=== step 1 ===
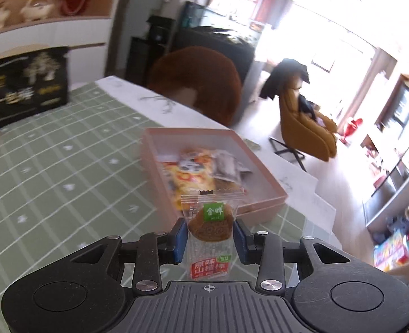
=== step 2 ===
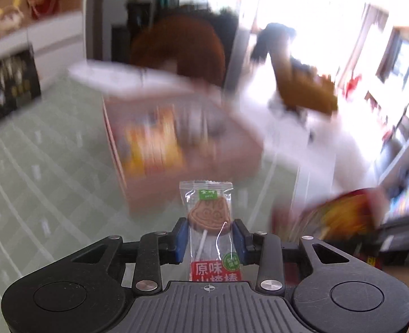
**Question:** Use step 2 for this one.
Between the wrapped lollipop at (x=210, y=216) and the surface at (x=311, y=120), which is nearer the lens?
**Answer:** wrapped lollipop at (x=210, y=216)

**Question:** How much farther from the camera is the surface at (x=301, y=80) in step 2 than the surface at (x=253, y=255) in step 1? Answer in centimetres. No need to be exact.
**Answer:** 151

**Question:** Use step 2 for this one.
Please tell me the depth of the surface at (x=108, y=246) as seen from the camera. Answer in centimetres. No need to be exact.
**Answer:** 8

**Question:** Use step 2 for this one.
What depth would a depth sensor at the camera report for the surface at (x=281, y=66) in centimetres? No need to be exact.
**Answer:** 171

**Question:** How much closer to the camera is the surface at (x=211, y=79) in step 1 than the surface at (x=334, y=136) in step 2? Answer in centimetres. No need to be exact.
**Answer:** 119

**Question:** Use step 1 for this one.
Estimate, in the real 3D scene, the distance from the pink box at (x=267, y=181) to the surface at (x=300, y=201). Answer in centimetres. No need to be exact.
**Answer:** 14

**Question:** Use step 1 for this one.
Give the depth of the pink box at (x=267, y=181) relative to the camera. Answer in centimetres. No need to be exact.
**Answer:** 38

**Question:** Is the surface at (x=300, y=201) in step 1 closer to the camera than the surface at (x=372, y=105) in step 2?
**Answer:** yes

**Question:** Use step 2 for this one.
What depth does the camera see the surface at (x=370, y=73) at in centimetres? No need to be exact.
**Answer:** 270

